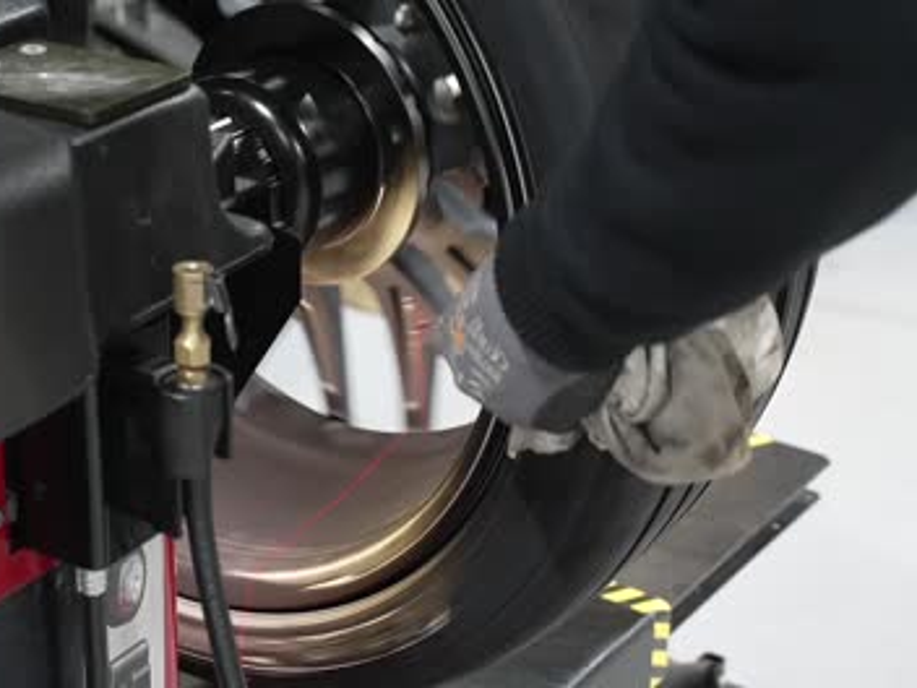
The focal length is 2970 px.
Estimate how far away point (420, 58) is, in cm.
190.1
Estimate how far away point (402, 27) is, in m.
1.897
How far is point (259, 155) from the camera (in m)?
1.797
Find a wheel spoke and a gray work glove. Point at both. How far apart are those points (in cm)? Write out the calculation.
Wheel spoke: at (410, 340), depth ≈ 229.7 cm
Gray work glove: at (629, 400), depth ≈ 171.8 cm
Gap across the image ≈ 11.5 cm
Depth gap = 229.7 - 171.8 = 57.9 cm
Distance = √(gap across the image² + depth gap²) = √(11.5² + 57.9²) = 59.0 cm
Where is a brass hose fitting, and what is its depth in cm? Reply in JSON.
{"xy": [194, 321], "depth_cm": 152.8}
